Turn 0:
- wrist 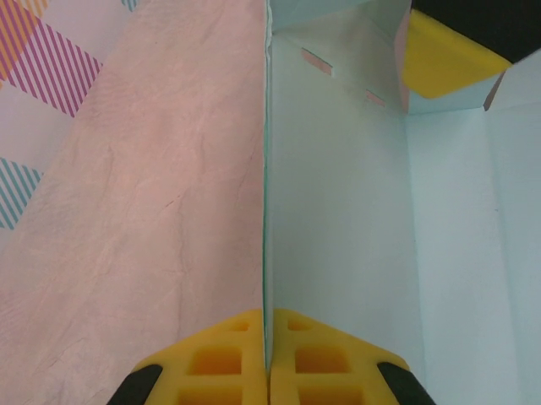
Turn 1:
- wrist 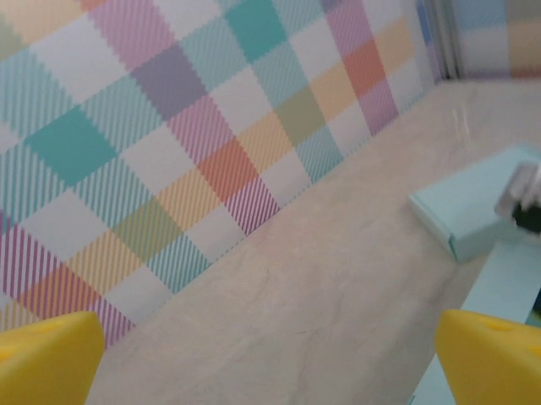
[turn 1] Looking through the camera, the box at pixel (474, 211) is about 37.8 centimeters away.
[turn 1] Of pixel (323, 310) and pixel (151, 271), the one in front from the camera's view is pixel (323, 310).
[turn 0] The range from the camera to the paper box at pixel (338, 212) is 15.1 centimeters.
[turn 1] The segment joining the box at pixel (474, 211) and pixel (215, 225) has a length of 41.5 centimeters.
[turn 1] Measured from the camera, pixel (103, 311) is 57.4 centimeters away.
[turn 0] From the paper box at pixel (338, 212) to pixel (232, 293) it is 11.9 centimeters.
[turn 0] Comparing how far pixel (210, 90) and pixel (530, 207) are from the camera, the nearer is pixel (530, 207).
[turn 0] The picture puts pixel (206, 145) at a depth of 29.8 centimeters.
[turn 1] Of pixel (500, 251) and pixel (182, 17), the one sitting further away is pixel (182, 17).
